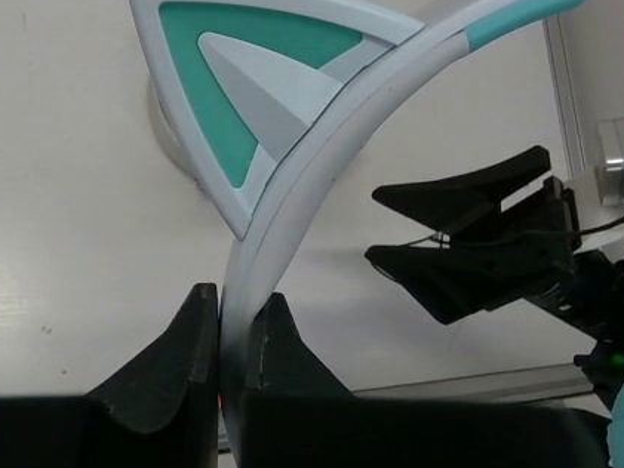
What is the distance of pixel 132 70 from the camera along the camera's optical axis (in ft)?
1.90

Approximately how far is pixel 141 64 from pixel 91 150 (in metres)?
0.11

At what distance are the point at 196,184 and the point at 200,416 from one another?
53.0 centimetres

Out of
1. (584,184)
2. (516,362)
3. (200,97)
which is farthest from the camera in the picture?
(516,362)

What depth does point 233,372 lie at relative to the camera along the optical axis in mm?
115

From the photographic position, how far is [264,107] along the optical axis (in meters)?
0.11

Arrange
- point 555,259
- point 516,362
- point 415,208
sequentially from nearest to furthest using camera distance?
1. point 555,259
2. point 415,208
3. point 516,362

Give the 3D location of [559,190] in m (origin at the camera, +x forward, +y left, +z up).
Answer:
(0.403, -0.165, 0.029)

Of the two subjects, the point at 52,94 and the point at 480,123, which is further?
the point at 480,123

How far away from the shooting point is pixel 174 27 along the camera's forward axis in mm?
109

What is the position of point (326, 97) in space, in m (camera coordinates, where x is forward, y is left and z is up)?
(0.111, -0.003, 0.026)

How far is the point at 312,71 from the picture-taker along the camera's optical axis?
11.0 cm

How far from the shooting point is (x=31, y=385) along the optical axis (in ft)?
1.58

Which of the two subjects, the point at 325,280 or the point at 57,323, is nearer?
the point at 57,323

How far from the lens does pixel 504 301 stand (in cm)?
39.2

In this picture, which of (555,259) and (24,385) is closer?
(555,259)

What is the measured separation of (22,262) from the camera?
0.50m

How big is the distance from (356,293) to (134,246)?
25.2cm

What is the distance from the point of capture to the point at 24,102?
0.52m

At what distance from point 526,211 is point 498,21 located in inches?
12.88

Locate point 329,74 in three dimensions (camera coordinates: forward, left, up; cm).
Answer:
(11.0, -0.3, 3.0)

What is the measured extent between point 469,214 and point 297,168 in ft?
1.13

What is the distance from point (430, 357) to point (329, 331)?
13.8cm
